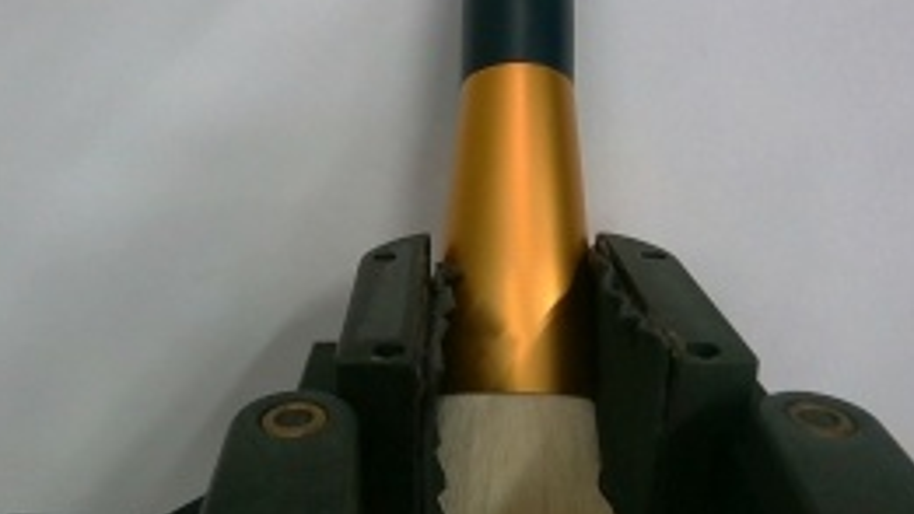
(1) What is the real-world size of the gold ferrule at its longest? Roughly is fine.
Solution: 4 centimetres
(2) Would the gold ferrule go between two walls 3.5 centimetres apart? True or false?
Solution: true
(3) How far back from the lens is the gold ferrule? Roughly is fine.
Solution: 9 centimetres
